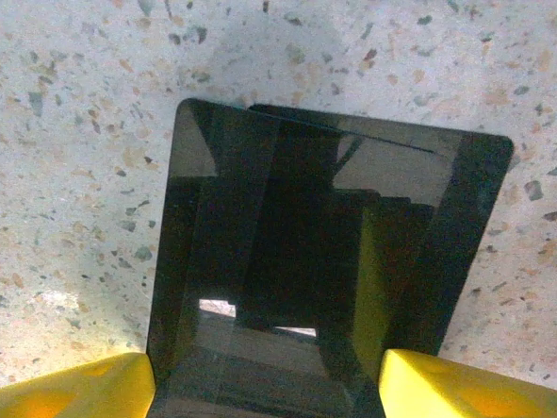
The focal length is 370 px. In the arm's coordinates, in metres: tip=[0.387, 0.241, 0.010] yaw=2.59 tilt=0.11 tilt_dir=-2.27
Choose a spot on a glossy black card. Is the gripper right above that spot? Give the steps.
Glossy black card: at (321, 233)
Where the gripper would land: (262, 367)
Gap right in the image ≈ 0.013 m
Gap up in the image ≈ 0.038 m
Image right, in the arm's axes = (cos(yaw), sin(yaw)) = (cos(2.59), sin(2.59)) = (-0.852, 0.524)
Image up, in the arm's axes = (-sin(yaw), cos(yaw)) = (-0.524, -0.852)
Move = gap right * image right + gap up * image up = 0.013 * (-0.852, 0.524) + 0.038 * (-0.524, -0.852) = (-0.031, -0.026) m
Target = tip + move = (0.387, 0.241) + (-0.031, -0.026) = (0.356, 0.215) m
Length of the move = sqrt((-0.031)^2 + (-0.026)^2) = 0.040 m
Lined up (within 0.02 m)? 0.040 >= 0.02, so no
